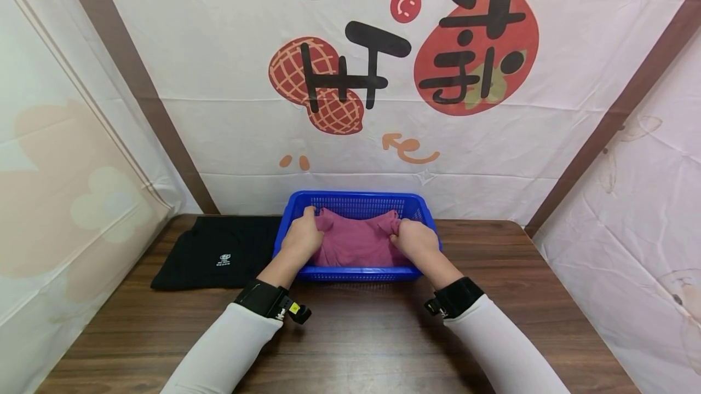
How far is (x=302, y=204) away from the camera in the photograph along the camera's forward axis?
0.669 meters

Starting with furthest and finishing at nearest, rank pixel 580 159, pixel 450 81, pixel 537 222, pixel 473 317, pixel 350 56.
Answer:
pixel 537 222 → pixel 580 159 → pixel 450 81 → pixel 350 56 → pixel 473 317

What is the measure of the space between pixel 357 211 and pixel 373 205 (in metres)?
0.048

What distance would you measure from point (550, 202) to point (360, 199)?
1.795 feet

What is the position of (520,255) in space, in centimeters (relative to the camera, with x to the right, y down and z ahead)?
(42.3, 17.6, 70.7)

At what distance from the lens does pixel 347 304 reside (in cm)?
55.8

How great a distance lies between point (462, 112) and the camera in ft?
1.872

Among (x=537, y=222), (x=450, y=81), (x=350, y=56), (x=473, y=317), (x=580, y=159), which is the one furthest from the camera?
(x=537, y=222)

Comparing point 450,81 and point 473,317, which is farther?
point 450,81

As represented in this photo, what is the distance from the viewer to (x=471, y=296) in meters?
0.430

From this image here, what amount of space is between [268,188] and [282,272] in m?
0.300

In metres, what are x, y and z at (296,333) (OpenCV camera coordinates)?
(-0.127, 0.291, 0.501)

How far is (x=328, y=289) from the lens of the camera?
58.5 cm

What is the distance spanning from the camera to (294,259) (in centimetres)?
45.5

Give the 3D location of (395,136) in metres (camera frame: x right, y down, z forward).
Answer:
(0.074, -0.154, 0.607)

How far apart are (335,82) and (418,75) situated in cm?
16.2

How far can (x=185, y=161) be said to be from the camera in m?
0.600

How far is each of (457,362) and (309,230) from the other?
388 millimetres

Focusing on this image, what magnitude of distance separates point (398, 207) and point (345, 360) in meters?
0.411

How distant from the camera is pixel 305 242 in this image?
481 mm

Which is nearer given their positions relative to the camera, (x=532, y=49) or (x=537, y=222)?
(x=532, y=49)

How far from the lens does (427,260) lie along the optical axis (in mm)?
478

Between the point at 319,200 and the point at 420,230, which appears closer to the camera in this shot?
the point at 420,230
